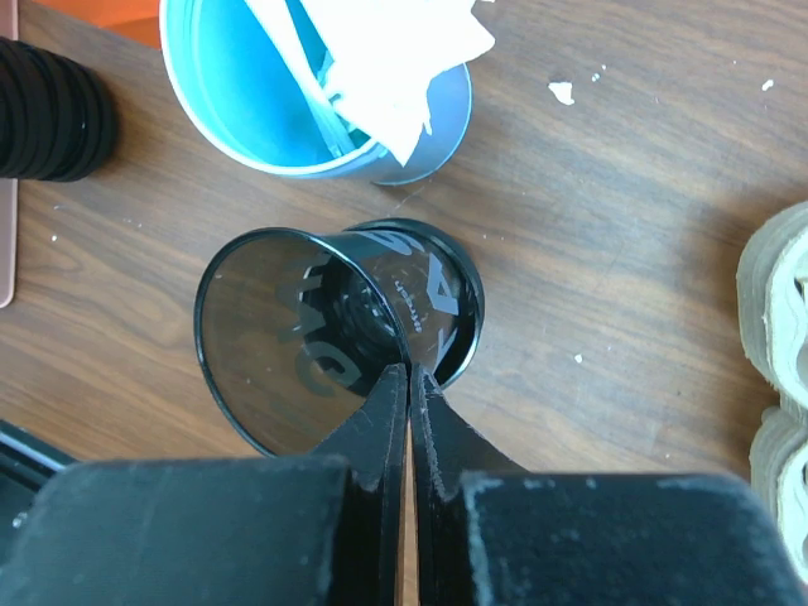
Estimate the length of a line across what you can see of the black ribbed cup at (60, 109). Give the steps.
Actual size ≈ 8.5 cm
Edges: (60, 56), (60, 181)
Size in pixels = 181 − 56 = 125 px
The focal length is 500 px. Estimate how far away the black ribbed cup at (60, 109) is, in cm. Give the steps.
Distance from the camera = focal length × actual size ÷ size in pixels = 500 × 8.5 ÷ 125 = 34.0 cm
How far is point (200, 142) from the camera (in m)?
0.36
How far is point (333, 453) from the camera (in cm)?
8.1
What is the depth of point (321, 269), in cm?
21.1
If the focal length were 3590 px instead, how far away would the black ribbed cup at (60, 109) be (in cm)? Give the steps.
Distance from the camera = focal length × actual size ÷ size in pixels = 3590 × 8.5 ÷ 125 = 244.1 cm
